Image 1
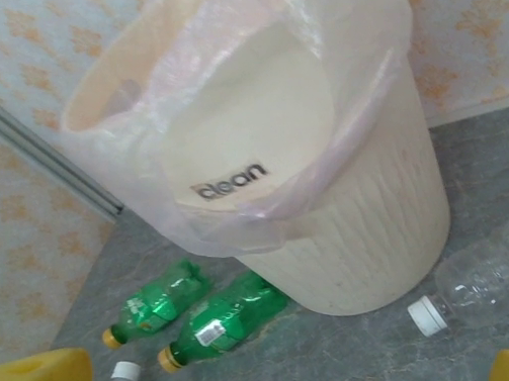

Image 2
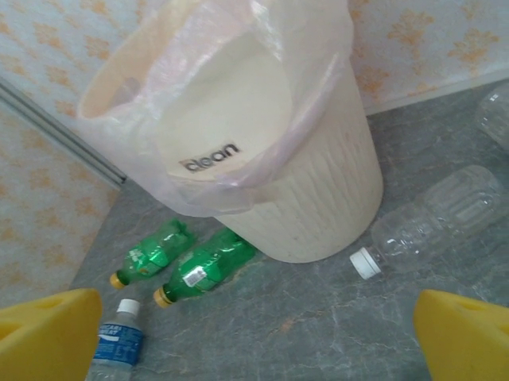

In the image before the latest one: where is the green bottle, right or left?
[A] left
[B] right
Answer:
A
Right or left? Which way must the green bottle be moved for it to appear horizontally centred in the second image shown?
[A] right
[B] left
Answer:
A
